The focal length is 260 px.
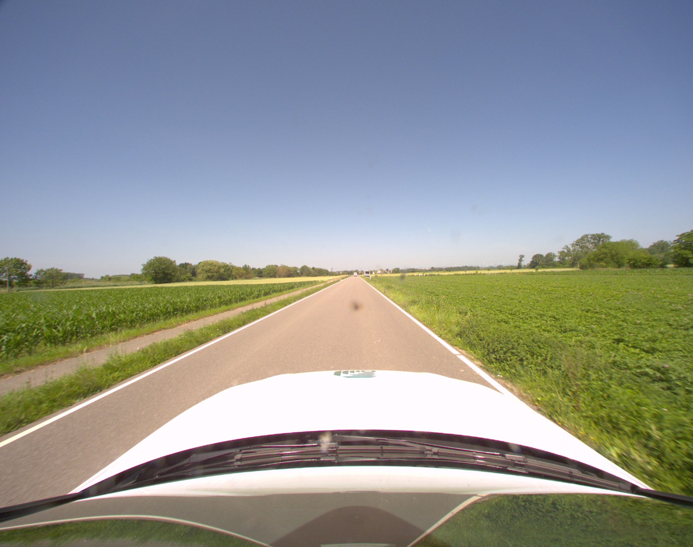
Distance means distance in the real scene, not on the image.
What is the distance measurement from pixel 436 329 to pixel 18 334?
11.1 meters

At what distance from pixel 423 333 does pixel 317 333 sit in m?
2.70

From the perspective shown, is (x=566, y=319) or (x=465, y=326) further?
(x=566, y=319)

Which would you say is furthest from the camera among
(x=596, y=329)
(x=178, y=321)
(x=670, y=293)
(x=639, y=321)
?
(x=670, y=293)

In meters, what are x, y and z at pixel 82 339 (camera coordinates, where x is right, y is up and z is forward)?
(-9.12, -2.27, 8.79)

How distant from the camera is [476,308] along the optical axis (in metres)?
10.2

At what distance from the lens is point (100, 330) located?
9.65 metres

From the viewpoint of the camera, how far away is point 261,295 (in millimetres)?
24971

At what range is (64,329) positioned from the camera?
26.7 feet

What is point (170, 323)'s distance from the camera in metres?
11.3

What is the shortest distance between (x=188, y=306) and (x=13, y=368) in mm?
8207

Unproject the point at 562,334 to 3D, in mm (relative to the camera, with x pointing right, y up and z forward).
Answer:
(5278, -1544, 6488)

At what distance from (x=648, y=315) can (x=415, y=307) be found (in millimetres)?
7512

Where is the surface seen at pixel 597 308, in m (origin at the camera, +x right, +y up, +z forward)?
(10.04, -1.46, 10.59)

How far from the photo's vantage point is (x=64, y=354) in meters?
7.03

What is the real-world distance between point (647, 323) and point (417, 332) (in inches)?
267

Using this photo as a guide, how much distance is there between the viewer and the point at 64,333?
8093 mm

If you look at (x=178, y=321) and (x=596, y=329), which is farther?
(x=178, y=321)

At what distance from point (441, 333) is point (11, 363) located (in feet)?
33.7

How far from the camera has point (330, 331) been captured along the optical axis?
6871mm

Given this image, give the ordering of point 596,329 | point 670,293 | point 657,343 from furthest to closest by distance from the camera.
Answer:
point 670,293, point 596,329, point 657,343

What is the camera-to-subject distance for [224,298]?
18214mm

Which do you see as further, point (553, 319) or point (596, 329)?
point (553, 319)
